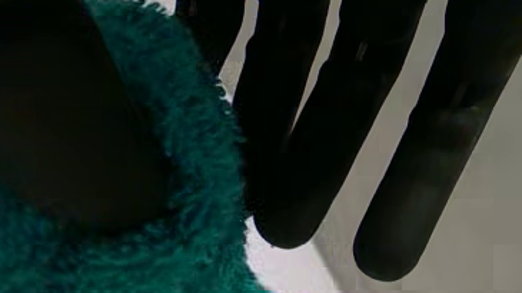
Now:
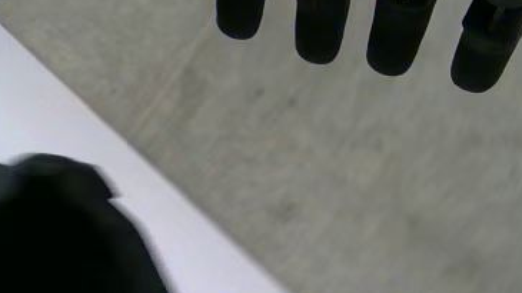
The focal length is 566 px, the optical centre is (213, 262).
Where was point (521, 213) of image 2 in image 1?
out of view
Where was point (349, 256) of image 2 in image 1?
out of view
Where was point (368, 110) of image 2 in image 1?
out of view
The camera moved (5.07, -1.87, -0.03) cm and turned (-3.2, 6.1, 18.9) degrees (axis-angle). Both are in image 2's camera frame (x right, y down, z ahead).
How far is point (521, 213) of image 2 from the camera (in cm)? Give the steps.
Same point in image 1: out of view, so can't triangulate
Estimated depth ≈ 57.2 cm
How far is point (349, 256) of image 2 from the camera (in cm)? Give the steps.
Same point in image 1: out of view, so can't triangulate
Estimated depth ≈ 64.2 cm
